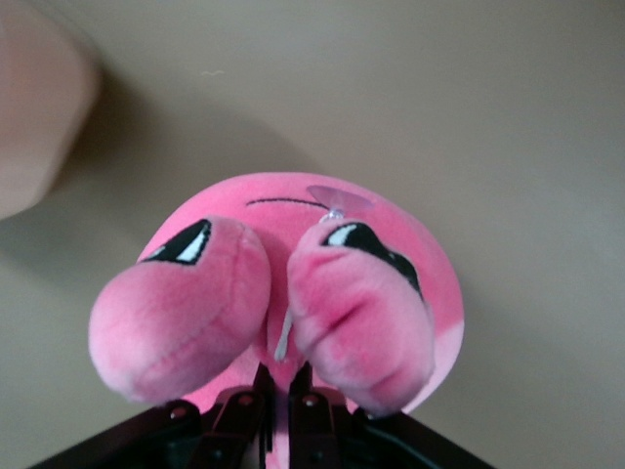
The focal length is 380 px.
distance point [367, 118] and the plush at [322, 283]
[centimetres] Number only.
25.9
Find the depth of the plush at [322, 283]. [centimetres] Number only.
11.1
Can you tell how far point [367, 118] is from the camera? [centimetres] Number only.
33.7
What distance separates point [202, 123] from the camera? [centimetres] Number only.
35.1
